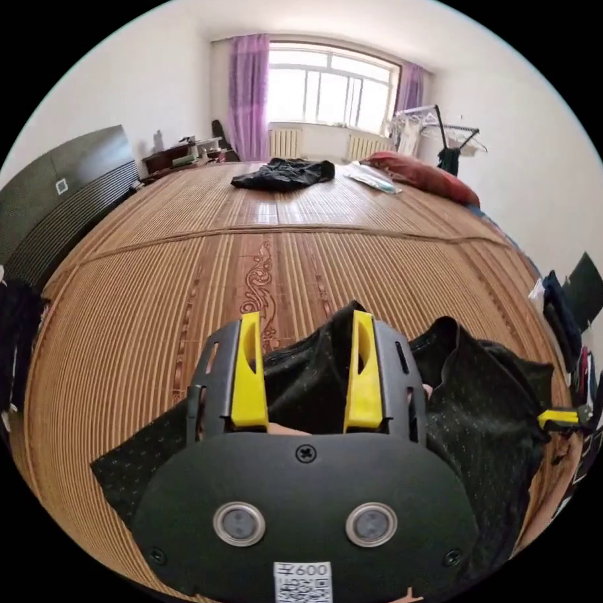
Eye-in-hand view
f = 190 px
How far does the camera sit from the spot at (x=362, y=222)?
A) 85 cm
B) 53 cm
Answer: B)
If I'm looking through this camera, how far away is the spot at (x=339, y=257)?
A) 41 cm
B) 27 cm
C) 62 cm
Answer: A)
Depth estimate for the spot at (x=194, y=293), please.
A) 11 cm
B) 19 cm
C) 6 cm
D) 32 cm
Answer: D)
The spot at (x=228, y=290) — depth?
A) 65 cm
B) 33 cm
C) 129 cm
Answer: B)
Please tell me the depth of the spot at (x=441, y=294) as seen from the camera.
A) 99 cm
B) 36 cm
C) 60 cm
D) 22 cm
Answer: B)
